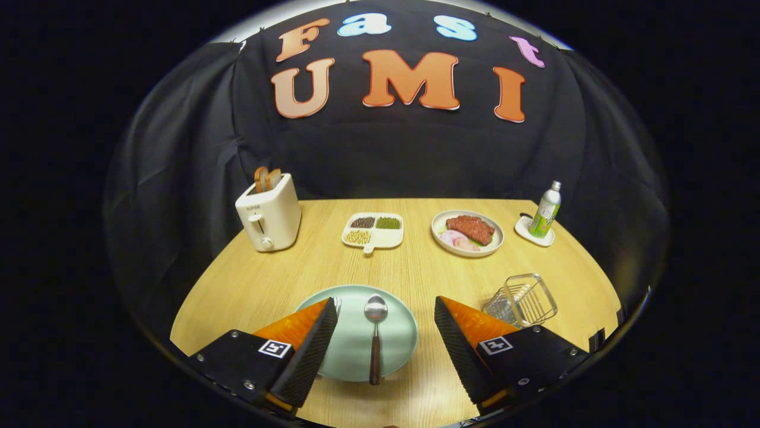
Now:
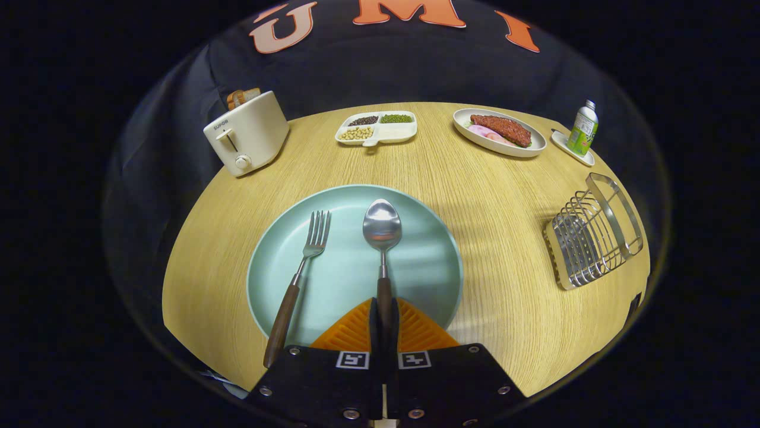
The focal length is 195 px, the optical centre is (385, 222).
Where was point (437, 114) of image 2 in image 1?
[421, 215]
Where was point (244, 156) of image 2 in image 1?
[269, 238]
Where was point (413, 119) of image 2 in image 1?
[401, 224]
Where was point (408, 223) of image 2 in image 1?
[391, 310]
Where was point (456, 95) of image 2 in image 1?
[442, 186]
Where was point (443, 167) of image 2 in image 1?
[418, 270]
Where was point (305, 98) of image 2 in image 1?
[315, 177]
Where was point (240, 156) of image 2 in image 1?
[265, 237]
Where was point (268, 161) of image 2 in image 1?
[287, 246]
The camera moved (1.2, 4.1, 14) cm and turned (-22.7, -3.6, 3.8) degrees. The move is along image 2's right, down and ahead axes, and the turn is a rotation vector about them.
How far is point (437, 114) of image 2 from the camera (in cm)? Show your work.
In image 1: (421, 215)
Lens distortion: too large to triangulate
Depth by eye ≈ 39.1 cm
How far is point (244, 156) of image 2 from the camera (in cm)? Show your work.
In image 1: (269, 238)
Lens distortion: too large to triangulate
Depth by eye ≈ 28.0 cm
